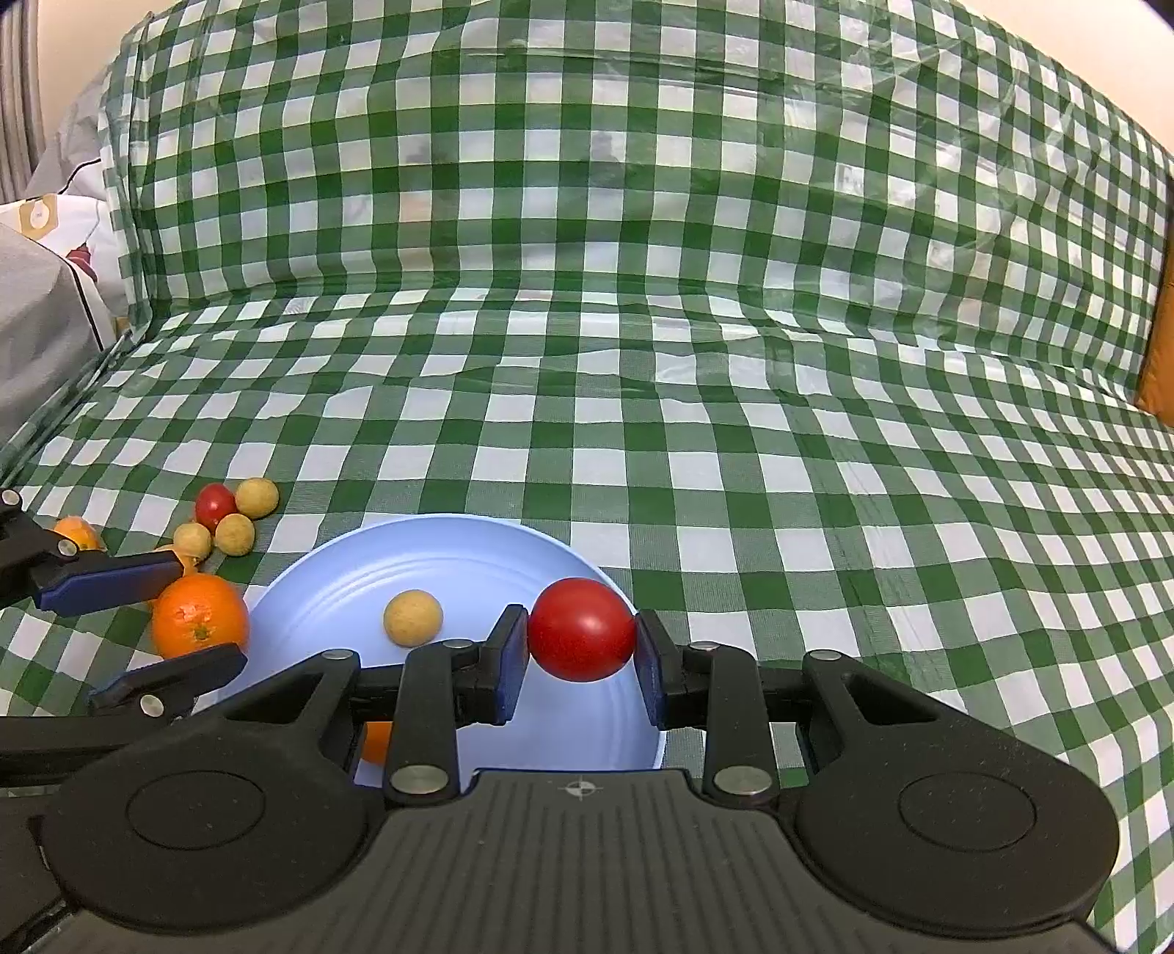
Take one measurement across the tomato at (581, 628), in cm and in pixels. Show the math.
Real size ~ 2.8 cm
Opposite edges: (581, 578), (581, 682)
Size in pixels = 682 - 578 = 104 px
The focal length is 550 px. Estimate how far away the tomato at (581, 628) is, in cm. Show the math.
Depth = focal length * real size / size in pixels = 550 * 2.8 / 104 = 14.8 cm
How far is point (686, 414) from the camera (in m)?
0.393
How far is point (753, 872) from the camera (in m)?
0.042
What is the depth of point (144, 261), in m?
0.441
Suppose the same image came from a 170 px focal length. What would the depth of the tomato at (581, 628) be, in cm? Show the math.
Depth = focal length * real size / size in pixels = 170 * 2.8 / 104 = 4.6 cm
